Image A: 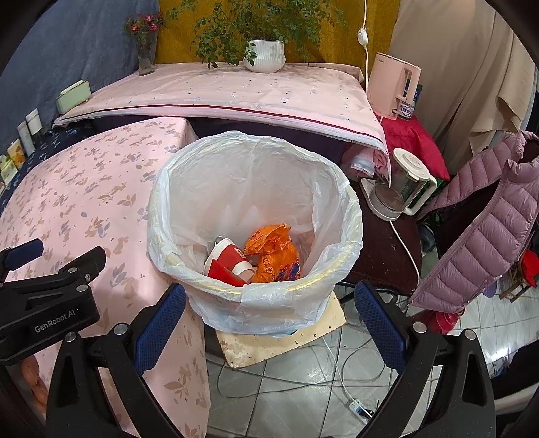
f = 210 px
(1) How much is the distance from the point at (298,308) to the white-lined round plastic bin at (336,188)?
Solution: 16.1 cm
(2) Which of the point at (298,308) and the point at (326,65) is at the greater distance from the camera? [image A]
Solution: the point at (326,65)
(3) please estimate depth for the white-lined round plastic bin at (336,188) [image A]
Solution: 26.3 cm
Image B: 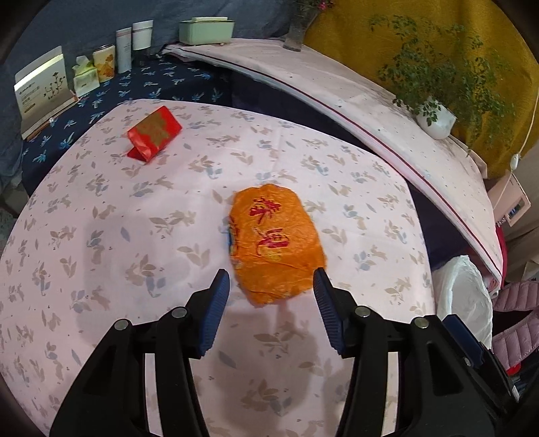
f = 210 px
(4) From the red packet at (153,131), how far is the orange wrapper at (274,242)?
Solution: 23.2 cm
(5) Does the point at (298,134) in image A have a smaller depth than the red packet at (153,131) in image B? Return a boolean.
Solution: false
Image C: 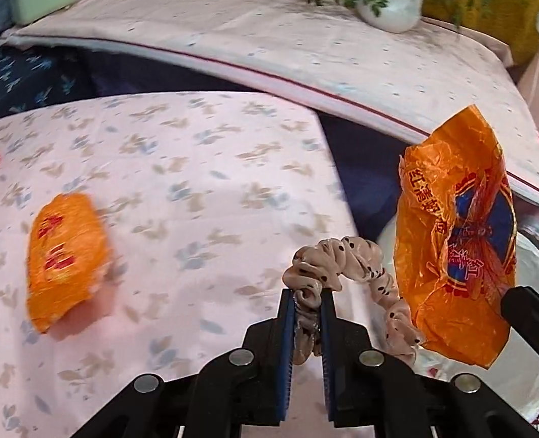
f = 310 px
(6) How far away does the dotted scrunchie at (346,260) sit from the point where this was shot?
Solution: 13.2 cm
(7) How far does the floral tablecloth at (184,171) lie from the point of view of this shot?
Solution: 31.6 cm
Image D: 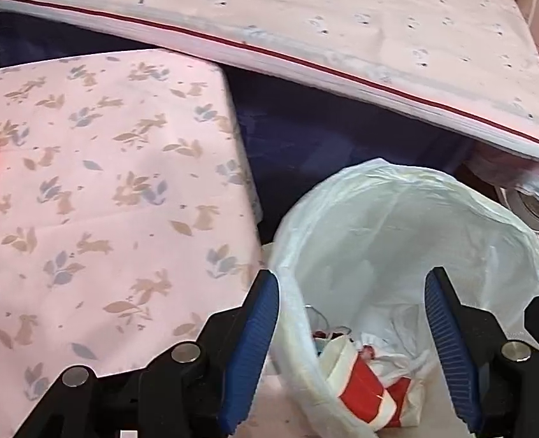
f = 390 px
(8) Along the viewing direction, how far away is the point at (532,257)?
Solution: 29.6 cm
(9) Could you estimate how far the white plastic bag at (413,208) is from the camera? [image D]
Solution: 35.1 cm
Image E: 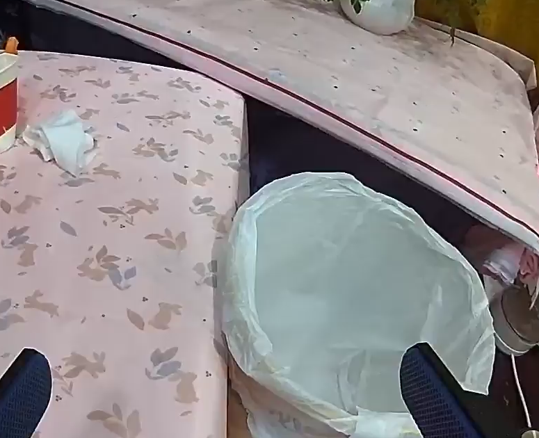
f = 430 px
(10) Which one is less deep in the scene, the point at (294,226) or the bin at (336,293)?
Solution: the point at (294,226)
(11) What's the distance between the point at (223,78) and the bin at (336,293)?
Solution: 31.9 cm
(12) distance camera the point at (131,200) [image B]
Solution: 21.1 cm
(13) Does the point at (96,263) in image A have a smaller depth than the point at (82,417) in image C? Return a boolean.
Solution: true
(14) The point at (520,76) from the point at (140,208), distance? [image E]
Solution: 98.1 cm
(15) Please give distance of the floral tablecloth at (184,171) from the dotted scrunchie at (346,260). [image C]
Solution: 23.1 cm
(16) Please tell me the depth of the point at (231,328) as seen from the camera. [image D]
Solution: 9.7 cm
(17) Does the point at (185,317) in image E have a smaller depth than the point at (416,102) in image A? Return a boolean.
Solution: true
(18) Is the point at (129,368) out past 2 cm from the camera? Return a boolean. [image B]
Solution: true
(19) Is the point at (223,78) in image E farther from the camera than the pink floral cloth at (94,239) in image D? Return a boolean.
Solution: true
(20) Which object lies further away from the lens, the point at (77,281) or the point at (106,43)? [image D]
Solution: the point at (106,43)
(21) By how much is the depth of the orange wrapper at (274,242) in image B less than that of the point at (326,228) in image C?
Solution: 8.9 cm
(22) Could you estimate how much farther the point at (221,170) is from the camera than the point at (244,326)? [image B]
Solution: 9.5 cm
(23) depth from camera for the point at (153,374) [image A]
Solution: 12.3 cm
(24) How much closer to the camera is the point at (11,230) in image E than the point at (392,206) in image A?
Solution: 28.1 cm
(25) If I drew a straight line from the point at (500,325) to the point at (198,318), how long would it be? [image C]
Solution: 20.5 cm
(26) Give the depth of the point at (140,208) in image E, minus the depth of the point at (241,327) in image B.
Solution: 20.1 cm
